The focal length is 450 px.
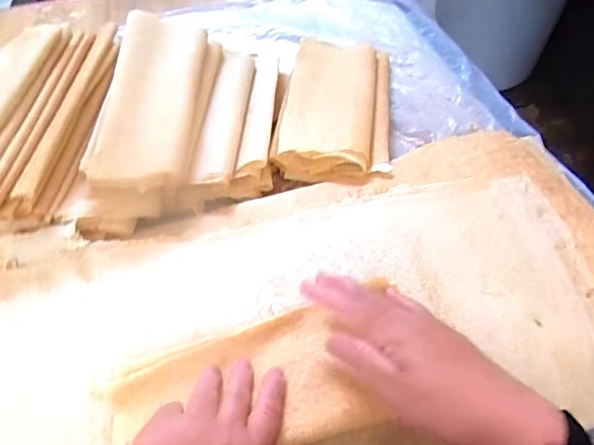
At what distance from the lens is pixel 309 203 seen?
1.672 feet

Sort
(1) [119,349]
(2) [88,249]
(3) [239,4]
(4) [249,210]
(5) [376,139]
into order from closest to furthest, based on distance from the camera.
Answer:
1. (1) [119,349]
2. (2) [88,249]
3. (4) [249,210]
4. (5) [376,139]
5. (3) [239,4]

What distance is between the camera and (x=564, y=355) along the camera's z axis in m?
0.393

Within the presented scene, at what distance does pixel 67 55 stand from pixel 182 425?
1.529 feet

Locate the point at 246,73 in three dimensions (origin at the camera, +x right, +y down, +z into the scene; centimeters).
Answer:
(-7.3, -21.6, 65.7)

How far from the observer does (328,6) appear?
0.855 m

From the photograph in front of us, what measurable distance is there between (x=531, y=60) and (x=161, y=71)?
1350mm

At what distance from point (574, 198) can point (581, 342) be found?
182mm

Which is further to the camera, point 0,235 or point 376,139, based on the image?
point 376,139

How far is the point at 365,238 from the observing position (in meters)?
0.467

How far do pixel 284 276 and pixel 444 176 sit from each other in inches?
8.83

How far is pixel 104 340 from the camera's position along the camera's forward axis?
16.32 inches

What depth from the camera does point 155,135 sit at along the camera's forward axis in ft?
1.697

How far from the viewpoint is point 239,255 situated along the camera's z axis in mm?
472

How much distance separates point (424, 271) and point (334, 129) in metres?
0.224

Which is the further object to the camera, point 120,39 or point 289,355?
point 120,39

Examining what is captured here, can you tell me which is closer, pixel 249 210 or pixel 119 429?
pixel 119 429

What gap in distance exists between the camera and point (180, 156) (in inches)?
20.02

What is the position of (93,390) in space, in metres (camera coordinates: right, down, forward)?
(-0.173, 0.143, 0.385)

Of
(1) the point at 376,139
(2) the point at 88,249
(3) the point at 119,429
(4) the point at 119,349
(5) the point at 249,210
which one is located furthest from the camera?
(1) the point at 376,139

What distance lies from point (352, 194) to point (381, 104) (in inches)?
7.13

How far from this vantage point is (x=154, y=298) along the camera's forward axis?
44.1cm

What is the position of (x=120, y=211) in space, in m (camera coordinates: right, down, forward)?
(-0.191, -0.012, 0.488)
